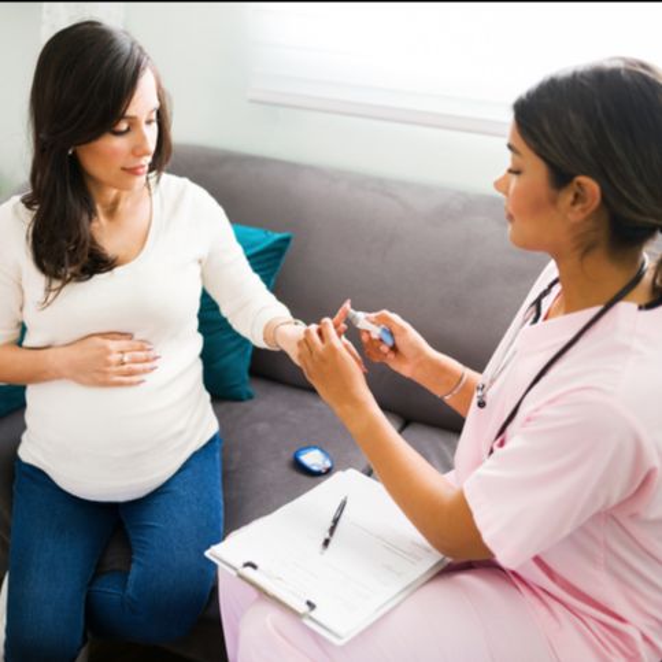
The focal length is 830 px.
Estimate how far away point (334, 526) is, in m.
1.268
